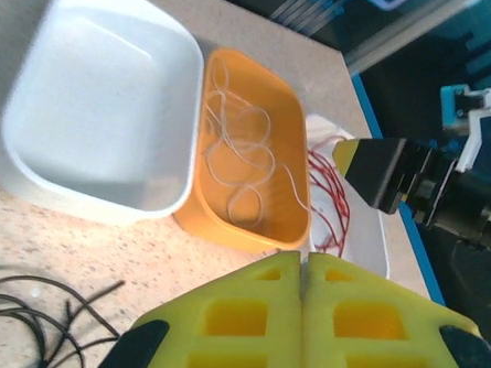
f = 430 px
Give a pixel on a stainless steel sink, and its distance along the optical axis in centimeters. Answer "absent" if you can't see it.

absent

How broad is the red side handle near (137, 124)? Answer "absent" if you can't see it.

absent

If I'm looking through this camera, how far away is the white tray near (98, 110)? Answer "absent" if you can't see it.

43.5 cm

